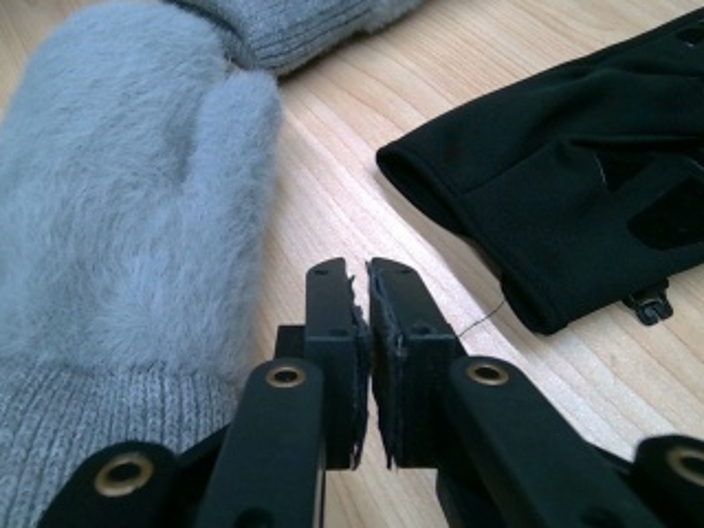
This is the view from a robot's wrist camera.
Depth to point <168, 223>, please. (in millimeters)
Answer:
Roughly 120 mm
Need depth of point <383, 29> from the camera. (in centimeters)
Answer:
Roughly 23.5 cm
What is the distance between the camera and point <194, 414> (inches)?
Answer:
Roughly 3.5 in
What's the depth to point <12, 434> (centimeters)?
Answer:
Roughly 8.6 cm
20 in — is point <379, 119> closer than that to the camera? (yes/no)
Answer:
Yes
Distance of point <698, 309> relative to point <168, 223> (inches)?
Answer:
Roughly 6.5 in
